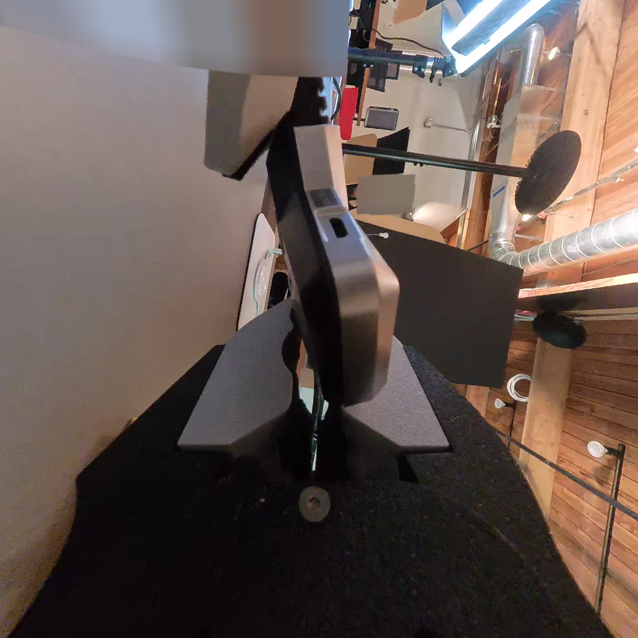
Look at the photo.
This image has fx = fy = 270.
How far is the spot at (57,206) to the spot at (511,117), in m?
4.527
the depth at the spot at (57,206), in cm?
14.1
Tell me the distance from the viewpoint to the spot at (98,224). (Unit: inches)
6.5
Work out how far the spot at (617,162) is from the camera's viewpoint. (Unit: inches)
104.3
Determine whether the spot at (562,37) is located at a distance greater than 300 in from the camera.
no
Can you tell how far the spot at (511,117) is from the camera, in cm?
317.4
